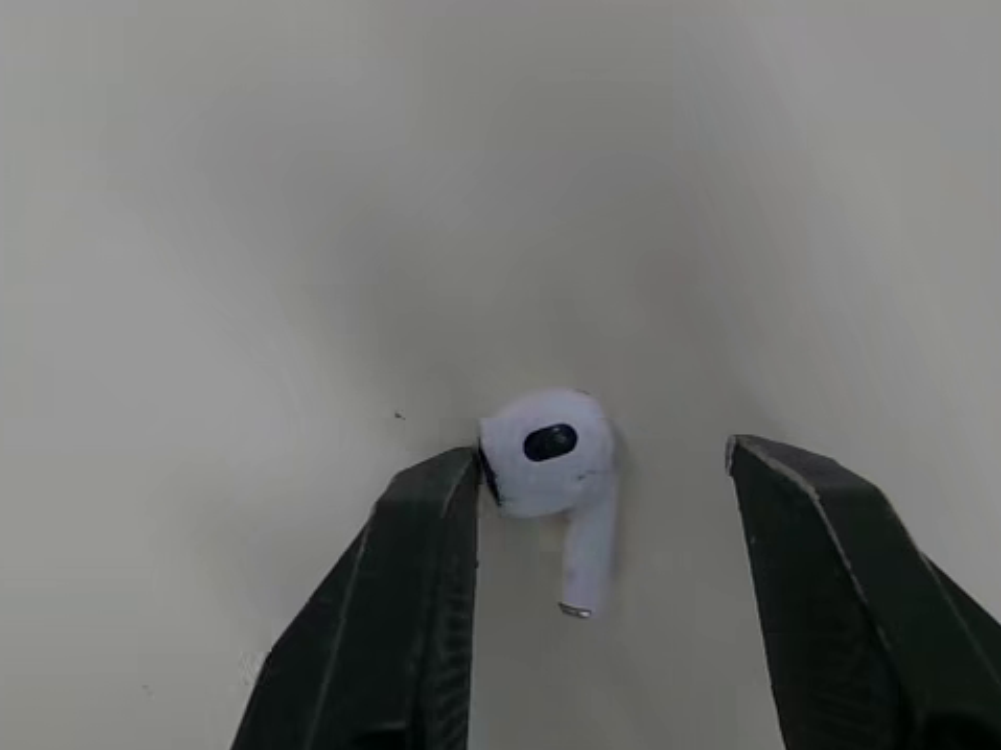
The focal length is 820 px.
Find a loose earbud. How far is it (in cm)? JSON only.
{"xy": [544, 454], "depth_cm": 10.1}
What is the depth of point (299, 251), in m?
0.094
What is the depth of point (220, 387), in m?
0.095
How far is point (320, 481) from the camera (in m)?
0.098
